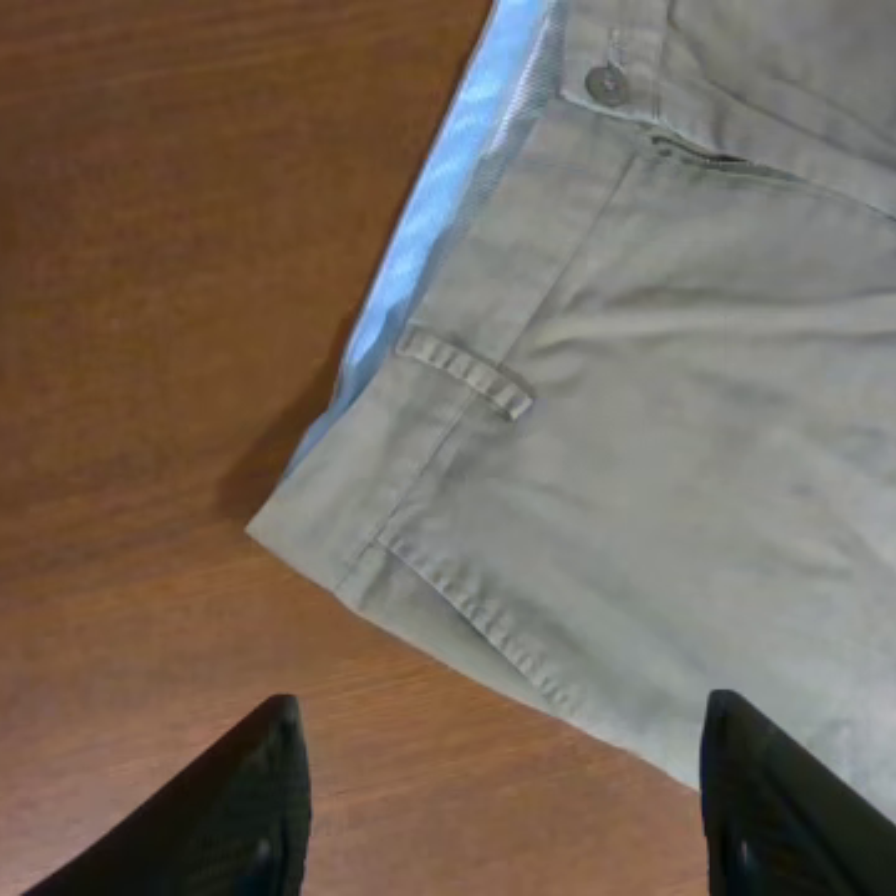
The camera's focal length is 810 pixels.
Distance from the fingertips to the shorts at <815, 434>: 23.8 centimeters.
